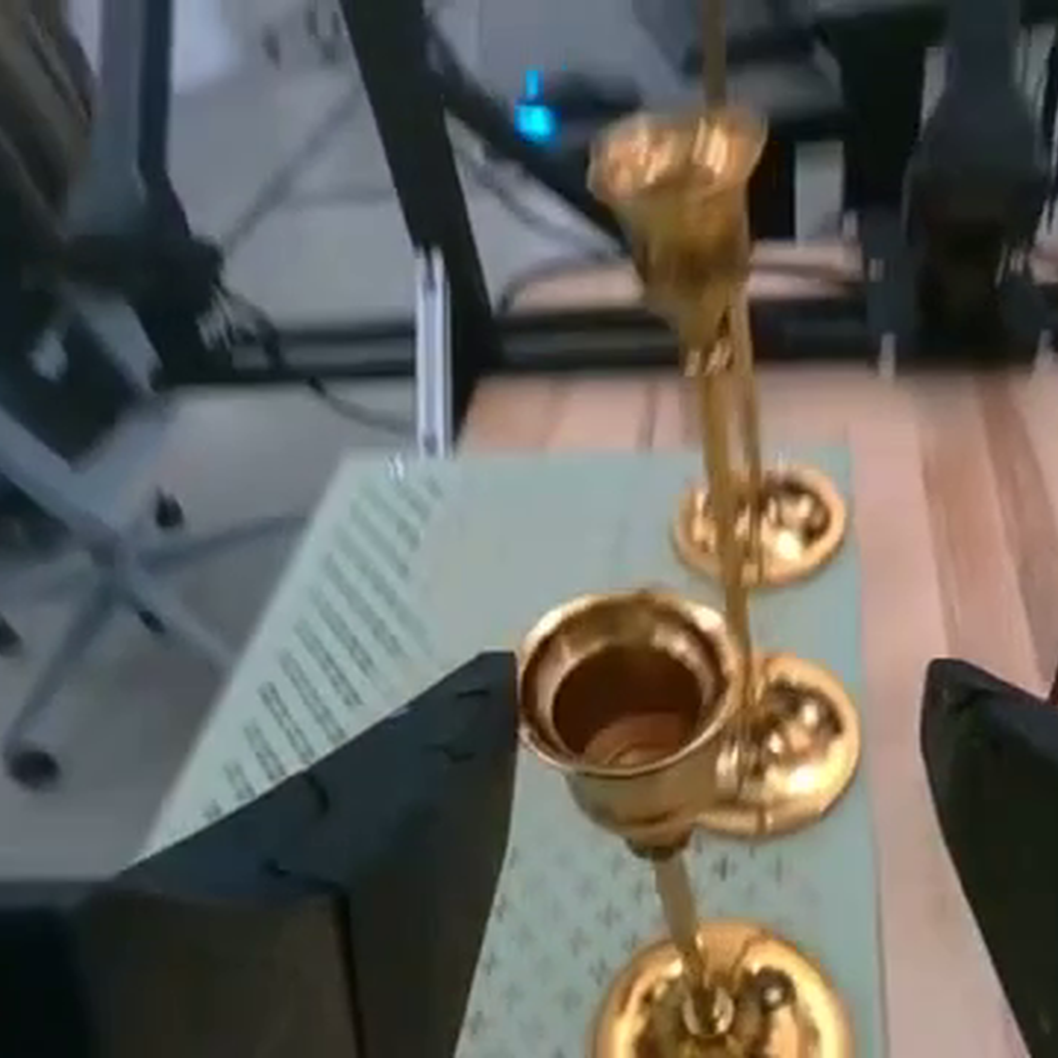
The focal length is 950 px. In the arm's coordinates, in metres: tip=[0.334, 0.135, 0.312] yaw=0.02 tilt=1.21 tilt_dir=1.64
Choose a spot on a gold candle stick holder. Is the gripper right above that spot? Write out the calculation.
Gold candle stick holder: pixel (780, 774)
Where the gripper would land: below the picture
Offset right in the picture ≈ 0.011 m
Offset up in the picture ≈ 0.095 m
Picture right, in the arm's axes = (cos(yaw), sin(yaw)) = (cos(0.02), sin(0.02)) = (1.000, 0.020)
Picture up, in the arm's axes = (-sin(yaw), cos(yaw)) = (-0.020, 1.000)
Move = offset right * picture right + offset up * picture up = 0.011 * (1.000, 0.020) + 0.095 * (-0.020, 1.000) = (0.009, 0.095) m
New position = tip + move = (0.334, 0.135) + (0.009, 0.095) = (0.343, 0.230) m
Distance to move = sqrt(0.009^2 + 0.095^2) = 0.095 m
Lined up (within 0.02 m)? 0.095 >= 0.02, so no
